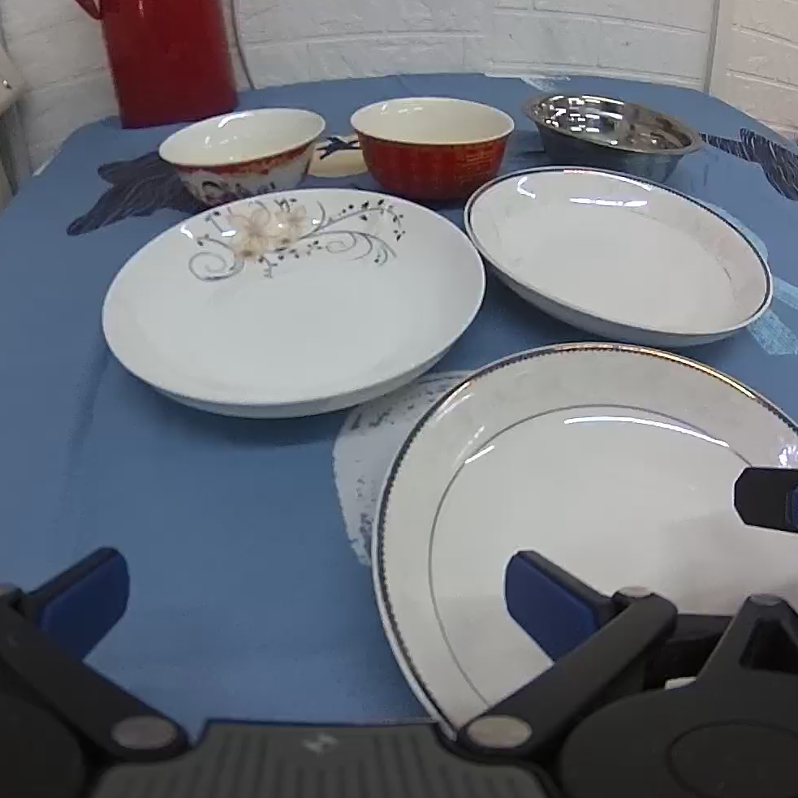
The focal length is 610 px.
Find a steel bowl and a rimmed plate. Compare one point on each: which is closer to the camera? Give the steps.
Steel bowl: at (570, 135), depth: about 36.4 cm
Rimmed plate: at (295, 303), depth: about 30.6 cm
Compare the depths: 30.6 < 36.4
Closer to the camera: rimmed plate
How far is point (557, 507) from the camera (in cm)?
19.8
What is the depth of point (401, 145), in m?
0.336
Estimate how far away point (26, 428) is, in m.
0.261
